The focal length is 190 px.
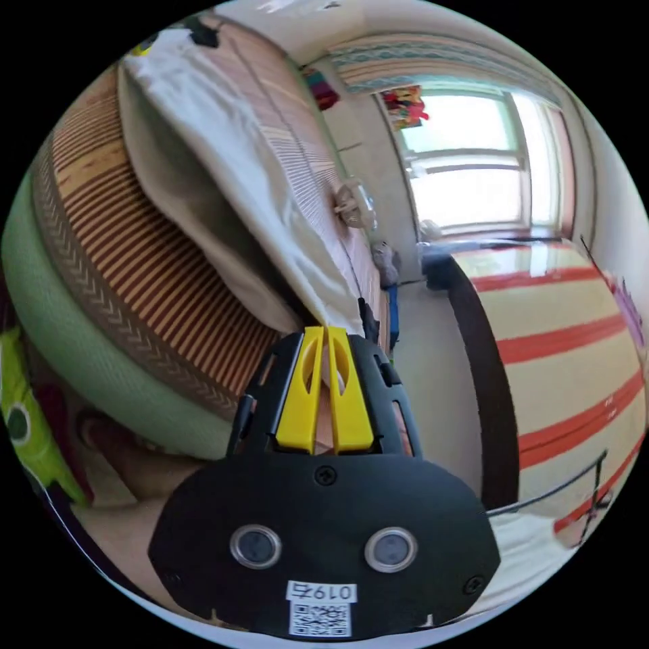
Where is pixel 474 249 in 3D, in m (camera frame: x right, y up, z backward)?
(1.436, 0.787, -1.442)

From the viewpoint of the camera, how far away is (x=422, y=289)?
7.033 ft

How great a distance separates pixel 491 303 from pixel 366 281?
0.885 metres

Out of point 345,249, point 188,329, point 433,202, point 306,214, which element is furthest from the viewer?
point 433,202

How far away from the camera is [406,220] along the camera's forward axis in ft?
5.650

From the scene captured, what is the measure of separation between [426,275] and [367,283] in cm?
109.5

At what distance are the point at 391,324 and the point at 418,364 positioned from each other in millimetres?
448

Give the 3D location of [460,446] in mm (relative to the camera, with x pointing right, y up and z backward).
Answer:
(946, -830, -1003)

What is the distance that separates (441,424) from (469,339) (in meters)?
0.732

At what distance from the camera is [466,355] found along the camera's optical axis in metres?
1.420

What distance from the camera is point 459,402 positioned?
1218mm

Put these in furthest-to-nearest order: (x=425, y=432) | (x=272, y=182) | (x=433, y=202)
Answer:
(x=433, y=202) > (x=425, y=432) > (x=272, y=182)

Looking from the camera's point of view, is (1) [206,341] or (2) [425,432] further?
(2) [425,432]

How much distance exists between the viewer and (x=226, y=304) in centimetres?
26.0

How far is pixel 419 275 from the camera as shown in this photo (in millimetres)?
2185

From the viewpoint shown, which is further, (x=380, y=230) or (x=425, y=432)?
(x=380, y=230)

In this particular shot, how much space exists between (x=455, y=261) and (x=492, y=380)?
106.1 cm

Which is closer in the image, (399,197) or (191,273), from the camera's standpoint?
(191,273)

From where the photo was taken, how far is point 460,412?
1163 millimetres

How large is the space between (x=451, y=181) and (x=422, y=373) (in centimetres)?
213.8

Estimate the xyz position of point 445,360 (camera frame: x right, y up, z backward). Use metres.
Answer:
(1.049, -0.272, -1.493)

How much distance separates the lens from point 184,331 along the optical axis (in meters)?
0.195

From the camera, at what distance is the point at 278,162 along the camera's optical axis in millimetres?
323
